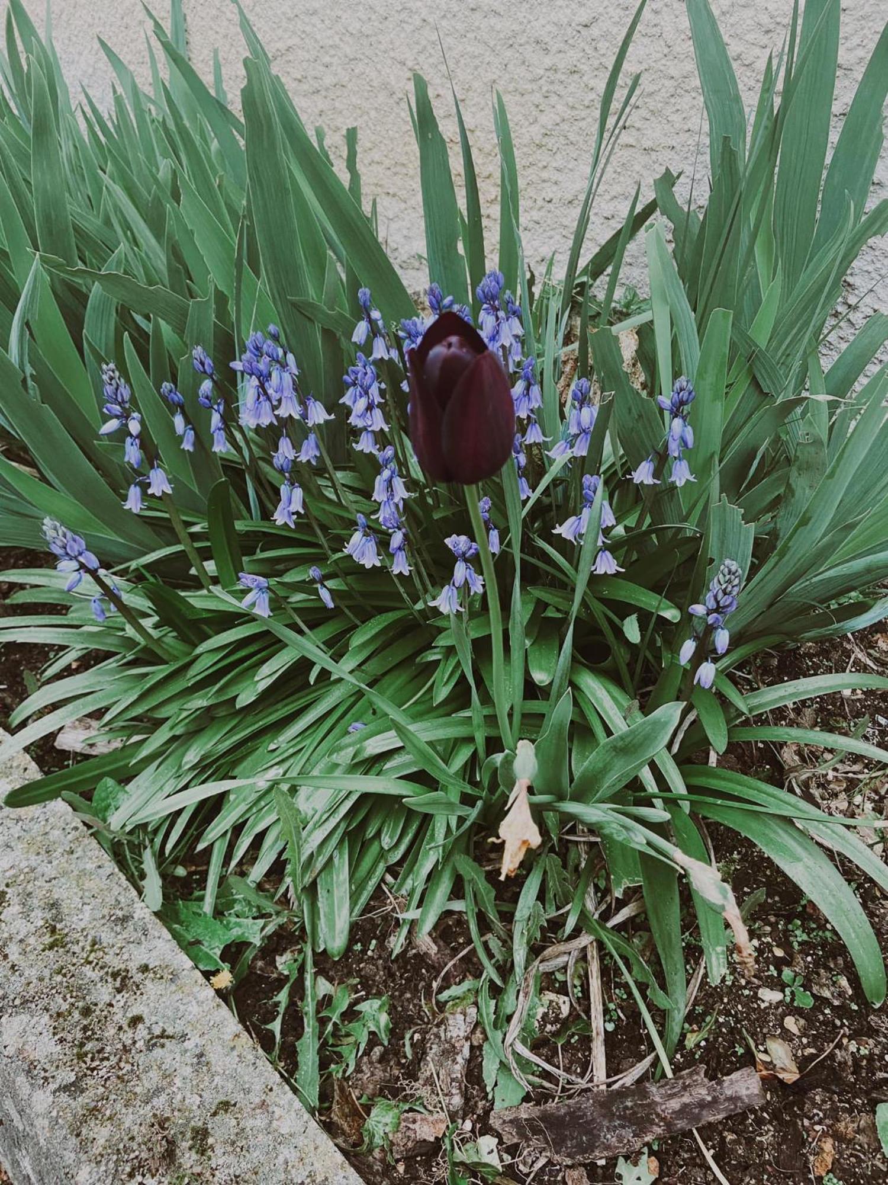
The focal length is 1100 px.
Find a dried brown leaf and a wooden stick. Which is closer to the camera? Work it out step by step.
Dried brown leaf: pixel (517, 829), depth ≈ 49.3 cm
Wooden stick: pixel (627, 1114), depth ≈ 60.5 cm
Compare the depths: 49.3 < 60.5
Answer: dried brown leaf
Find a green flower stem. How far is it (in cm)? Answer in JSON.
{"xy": [494, 614], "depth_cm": 54.9}
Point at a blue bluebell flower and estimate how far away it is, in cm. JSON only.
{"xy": [713, 621], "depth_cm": 57.9}
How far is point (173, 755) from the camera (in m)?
0.78
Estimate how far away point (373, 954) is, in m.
0.70
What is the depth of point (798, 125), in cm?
70.2
